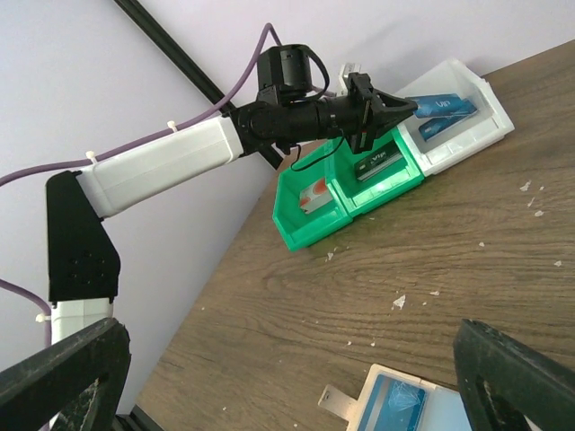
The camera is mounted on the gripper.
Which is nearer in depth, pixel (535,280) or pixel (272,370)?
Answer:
pixel (535,280)
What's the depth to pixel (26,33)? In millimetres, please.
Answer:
677
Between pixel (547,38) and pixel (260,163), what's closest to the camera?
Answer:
pixel (547,38)
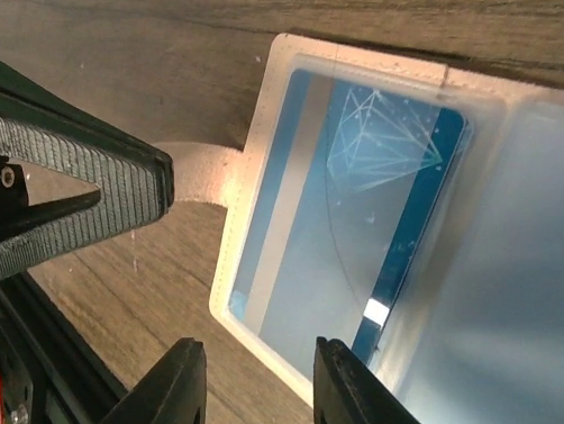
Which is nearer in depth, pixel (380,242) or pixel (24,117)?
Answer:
pixel (24,117)
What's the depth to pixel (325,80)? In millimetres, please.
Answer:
126
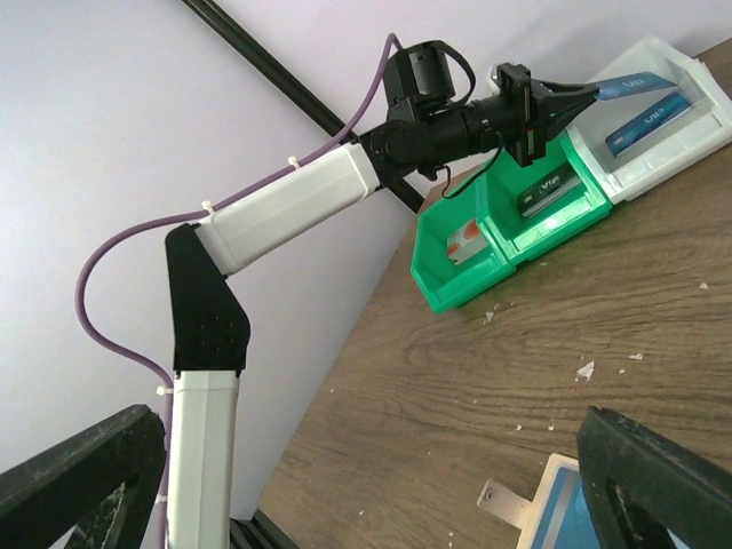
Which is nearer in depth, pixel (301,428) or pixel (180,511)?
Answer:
pixel (180,511)
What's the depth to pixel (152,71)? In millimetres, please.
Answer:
785
